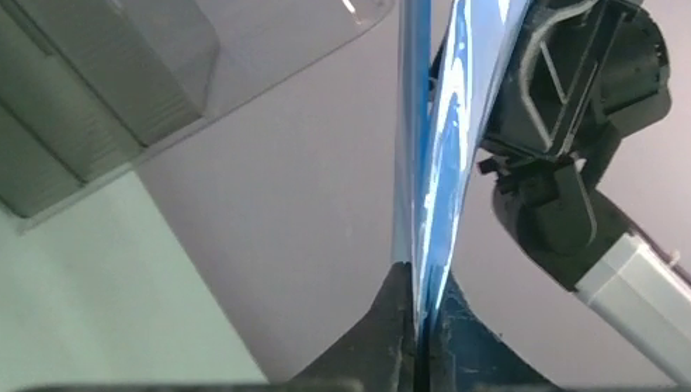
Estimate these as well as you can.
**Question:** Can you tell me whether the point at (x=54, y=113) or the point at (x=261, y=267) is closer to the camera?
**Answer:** Going with the point at (x=54, y=113).

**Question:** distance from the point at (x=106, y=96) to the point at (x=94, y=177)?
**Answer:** 6.4 centimetres

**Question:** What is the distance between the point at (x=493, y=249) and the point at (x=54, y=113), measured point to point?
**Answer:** Straight line: 48.4 centimetres.

